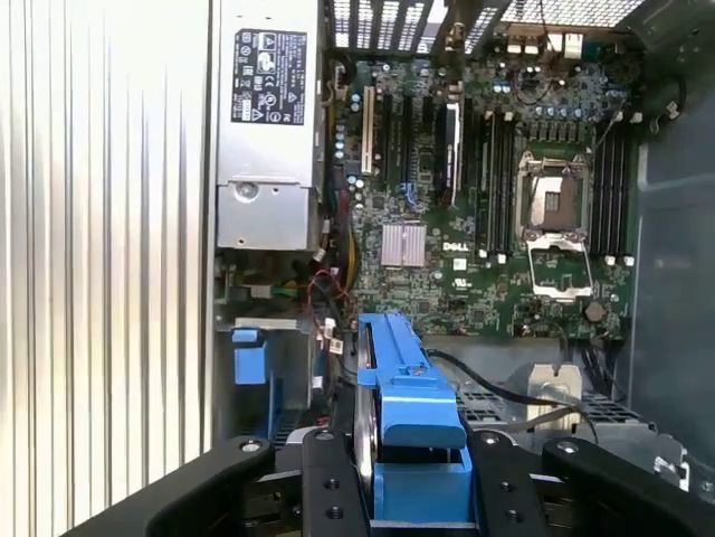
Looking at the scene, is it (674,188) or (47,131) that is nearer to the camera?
(47,131)

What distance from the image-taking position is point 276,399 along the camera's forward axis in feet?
1.252

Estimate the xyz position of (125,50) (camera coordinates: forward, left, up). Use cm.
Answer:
(30.2, 16.0, 15.4)

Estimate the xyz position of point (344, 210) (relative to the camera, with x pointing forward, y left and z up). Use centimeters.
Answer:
(39.2, 1.1, 5.6)

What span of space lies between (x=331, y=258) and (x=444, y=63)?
0.228 metres

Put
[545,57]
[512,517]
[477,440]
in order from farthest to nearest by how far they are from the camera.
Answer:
[545,57], [477,440], [512,517]

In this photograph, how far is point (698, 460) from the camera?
14.71 inches

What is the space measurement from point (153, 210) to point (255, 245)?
0.075m

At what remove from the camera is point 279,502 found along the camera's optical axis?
100mm

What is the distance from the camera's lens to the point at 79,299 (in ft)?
1.006

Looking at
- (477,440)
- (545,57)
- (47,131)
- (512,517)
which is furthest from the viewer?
(545,57)

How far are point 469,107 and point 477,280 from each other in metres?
0.177

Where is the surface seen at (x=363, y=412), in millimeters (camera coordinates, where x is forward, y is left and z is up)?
(118, -2, -37)

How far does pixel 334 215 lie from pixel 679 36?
1.122 feet

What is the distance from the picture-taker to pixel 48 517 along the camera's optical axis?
1.039 ft

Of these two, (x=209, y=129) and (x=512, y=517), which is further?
(x=209, y=129)

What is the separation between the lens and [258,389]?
399 millimetres

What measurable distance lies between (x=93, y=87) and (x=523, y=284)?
42.0cm

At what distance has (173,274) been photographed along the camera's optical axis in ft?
1.013

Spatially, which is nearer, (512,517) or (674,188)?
(512,517)

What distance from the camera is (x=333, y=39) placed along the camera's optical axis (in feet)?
1.384

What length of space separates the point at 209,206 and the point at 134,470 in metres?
0.196

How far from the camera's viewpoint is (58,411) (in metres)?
0.309
